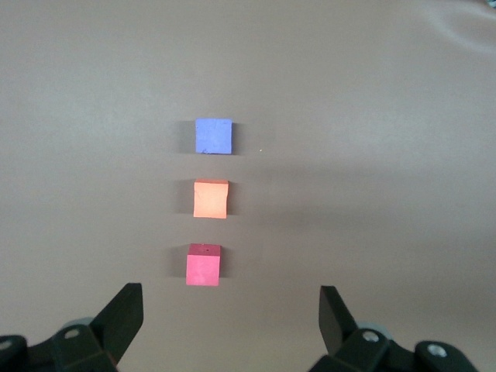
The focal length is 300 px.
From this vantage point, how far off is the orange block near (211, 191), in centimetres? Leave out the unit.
53.1
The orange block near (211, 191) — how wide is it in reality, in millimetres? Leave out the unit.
56
